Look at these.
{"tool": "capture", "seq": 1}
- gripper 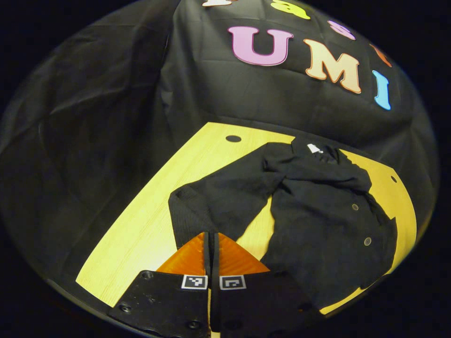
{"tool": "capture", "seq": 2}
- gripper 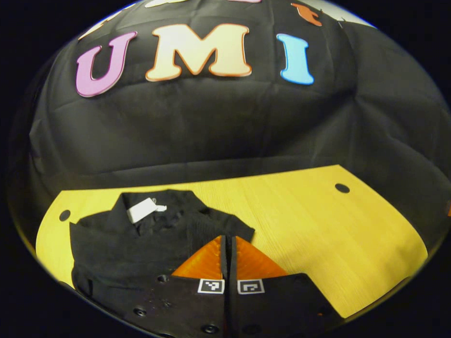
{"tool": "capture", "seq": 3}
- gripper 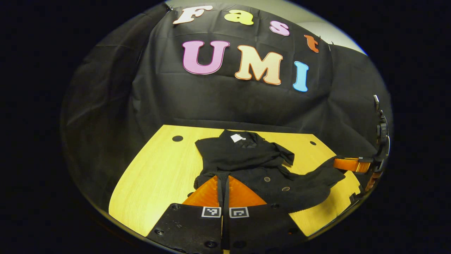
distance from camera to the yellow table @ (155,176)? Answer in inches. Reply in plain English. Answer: About 10.1 inches from the camera.
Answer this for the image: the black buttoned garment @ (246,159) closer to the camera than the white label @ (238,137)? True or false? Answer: true
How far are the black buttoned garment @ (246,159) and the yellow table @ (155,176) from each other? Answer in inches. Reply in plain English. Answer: 11.6 inches or so.
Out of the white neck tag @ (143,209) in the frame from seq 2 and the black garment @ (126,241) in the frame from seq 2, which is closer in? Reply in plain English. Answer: Should be the black garment.
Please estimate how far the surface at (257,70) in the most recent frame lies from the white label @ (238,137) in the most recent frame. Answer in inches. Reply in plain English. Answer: Around 19.9 inches.
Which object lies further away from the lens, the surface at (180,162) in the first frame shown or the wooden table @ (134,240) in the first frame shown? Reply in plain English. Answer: That would be the surface at (180,162) in the first frame shown.
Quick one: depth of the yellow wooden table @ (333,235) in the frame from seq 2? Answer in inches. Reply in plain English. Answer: That's 8.5 inches.
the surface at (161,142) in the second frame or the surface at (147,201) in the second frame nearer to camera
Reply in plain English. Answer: The surface at (147,201) in the second frame is closest.
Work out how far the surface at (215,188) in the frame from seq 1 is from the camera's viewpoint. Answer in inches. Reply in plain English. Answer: I'd estimate 10.7 inches.
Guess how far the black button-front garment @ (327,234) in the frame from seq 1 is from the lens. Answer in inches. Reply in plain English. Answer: Estimated at 7.5 inches.
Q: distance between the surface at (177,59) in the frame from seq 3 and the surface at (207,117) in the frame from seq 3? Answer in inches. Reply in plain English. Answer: Just about 20.0 inches.
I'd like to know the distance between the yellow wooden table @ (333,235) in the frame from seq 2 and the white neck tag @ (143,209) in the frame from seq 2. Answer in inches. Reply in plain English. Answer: Roughly 15.7 inches.
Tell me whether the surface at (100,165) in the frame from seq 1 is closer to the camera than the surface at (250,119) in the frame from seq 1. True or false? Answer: true
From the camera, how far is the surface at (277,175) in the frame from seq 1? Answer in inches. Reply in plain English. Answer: It's roughly 11.8 inches from the lens.
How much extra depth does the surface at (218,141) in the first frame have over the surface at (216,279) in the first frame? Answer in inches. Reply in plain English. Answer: The surface at (218,141) in the first frame is farther by 15.3 inches.
